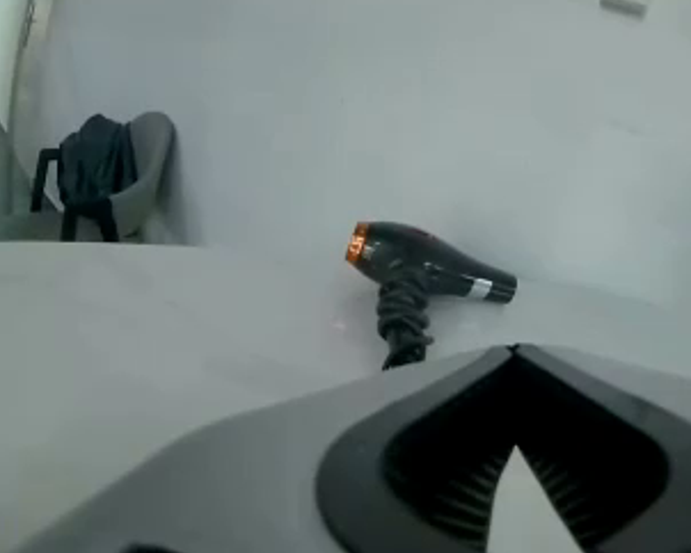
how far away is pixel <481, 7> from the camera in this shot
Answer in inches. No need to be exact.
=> about 19 inches
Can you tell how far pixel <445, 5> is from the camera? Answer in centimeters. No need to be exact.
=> about 53 centimeters
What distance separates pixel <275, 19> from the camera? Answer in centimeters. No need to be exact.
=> about 76 centimeters
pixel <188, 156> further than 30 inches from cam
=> yes
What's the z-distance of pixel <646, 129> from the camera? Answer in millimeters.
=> about 398 millimeters
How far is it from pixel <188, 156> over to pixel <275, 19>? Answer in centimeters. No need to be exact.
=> about 49 centimeters
